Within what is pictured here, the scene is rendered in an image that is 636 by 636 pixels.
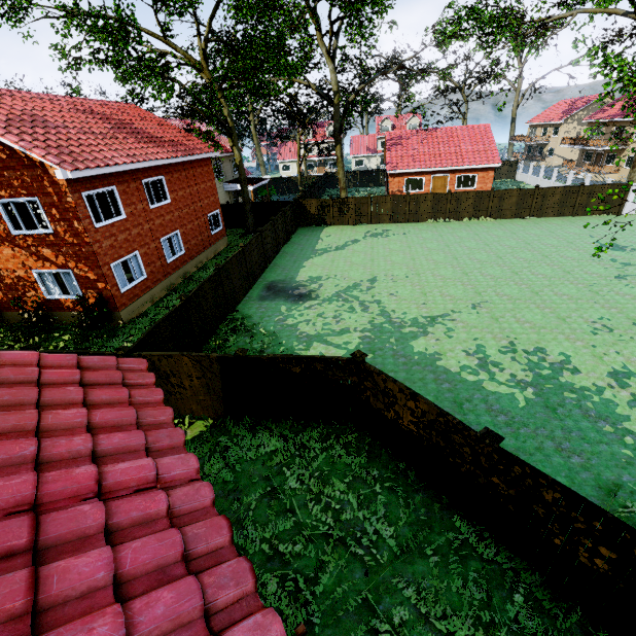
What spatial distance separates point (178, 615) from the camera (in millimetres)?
2494

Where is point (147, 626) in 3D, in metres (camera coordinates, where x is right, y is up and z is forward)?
(-1.22, -2.21, 2.37)

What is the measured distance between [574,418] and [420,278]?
10344 mm

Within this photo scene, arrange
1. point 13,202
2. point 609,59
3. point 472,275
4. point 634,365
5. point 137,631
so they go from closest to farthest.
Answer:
point 137,631 → point 609,59 → point 634,365 → point 13,202 → point 472,275

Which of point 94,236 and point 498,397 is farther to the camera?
point 94,236

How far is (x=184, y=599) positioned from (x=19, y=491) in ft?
5.88

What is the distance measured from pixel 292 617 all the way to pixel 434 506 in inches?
134

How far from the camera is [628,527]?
432cm

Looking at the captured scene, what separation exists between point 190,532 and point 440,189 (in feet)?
119

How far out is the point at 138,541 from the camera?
2.91 metres

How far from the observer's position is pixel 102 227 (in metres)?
14.3

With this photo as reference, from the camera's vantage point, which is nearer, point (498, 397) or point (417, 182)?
point (498, 397)

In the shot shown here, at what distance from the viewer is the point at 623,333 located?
39.8 feet

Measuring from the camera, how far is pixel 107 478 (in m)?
3.44

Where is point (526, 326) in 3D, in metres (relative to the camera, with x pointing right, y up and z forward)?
(8.31, -0.34, 13.04)

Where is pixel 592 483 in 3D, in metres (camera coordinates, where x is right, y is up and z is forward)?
(6.20, -3.73, 7.37)

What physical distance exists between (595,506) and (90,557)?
608 centimetres

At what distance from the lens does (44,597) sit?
233 cm

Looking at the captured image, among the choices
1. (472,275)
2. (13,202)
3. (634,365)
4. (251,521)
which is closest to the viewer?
(251,521)

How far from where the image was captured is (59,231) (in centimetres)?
1368

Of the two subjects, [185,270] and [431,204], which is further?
[431,204]

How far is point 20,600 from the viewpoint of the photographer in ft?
7.38

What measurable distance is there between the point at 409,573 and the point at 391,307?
10794 mm
